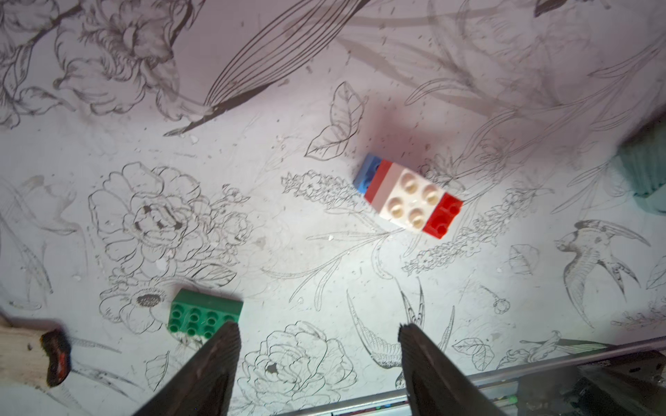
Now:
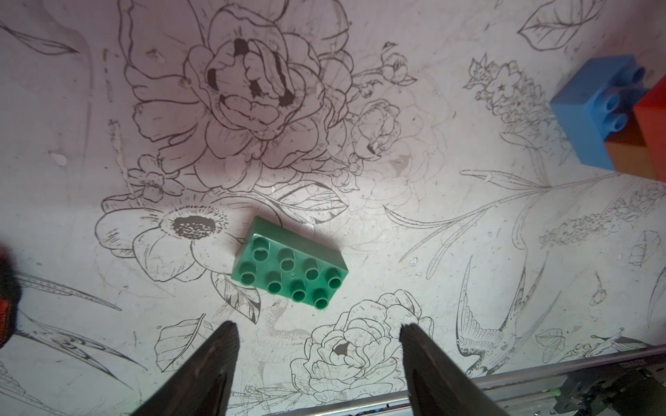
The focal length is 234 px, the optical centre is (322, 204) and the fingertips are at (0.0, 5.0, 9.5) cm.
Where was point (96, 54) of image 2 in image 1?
[84, 229]
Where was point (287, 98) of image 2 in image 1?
[178, 225]
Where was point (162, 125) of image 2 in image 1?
[120, 252]
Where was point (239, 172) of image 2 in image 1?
[164, 266]
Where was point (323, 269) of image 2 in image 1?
[222, 316]
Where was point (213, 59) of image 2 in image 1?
[136, 217]
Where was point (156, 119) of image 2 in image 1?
[116, 250]
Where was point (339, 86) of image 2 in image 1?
[204, 212]
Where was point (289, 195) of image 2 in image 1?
[197, 273]
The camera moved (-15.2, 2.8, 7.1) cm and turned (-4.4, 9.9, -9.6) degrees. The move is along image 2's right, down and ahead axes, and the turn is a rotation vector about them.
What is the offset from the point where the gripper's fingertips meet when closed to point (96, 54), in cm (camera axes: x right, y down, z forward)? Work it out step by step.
Match in image 1: (84, 229)
Lens distortion: small
Without the rotation = (84, 229) rotated by (4.4, -9.9, 9.6) degrees = (-17, 161)
Shift in x = -17 - 96 = -113 px
Pixels from centre = -17 - 322 = -339 px
Depth = (focal length × move right - pixels from centre × move ahead) / shift = (234 × (-15.2) - (-339) × 7.1) / (-113) = (-3556.8 - (-2406.9)) / (-113) = -1149.9 / (-113) = 10.2 cm
Right of the camera ≈ -9.9 cm
Down from the camera ≈ -6.2 cm
From the fingertips = (right, down, depth) - fingertips = (-9.9, -6.2, 10.2) - (0.0, 5.0, 9.5) = (-9.9, -11.2, 0.7) cm
Is that point where the fingertips would close? no
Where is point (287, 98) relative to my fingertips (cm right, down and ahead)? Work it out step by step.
Match in image 1: (178, 225)
Lens distortion: small
Without the rotation = (178, 225) rotated by (4.4, -9.9, 9.6) degrees = (115, 177)
Shift in x = 115 - 287 = -172 px
Pixels from centre = 115 - 322 = -207 px
Depth = (focal length × move right - pixels from centre × move ahead) / shift = (234 × (-15.2) - (-207) × 7.1) / (-172) = (-3556.8 - (-1469.7)) / (-172) = -2087.1 / (-172) = 12.1 cm
Right of the camera ≈ -1.8 cm
Down from the camera ≈ -5.2 cm
From the fingertips = (right, down, depth) - fingertips = (-1.8, -5.2, 12.1) - (0.0, 5.0, 9.5) = (-1.8, -10.2, 2.6) cm
Is that point where the fingertips would close? no
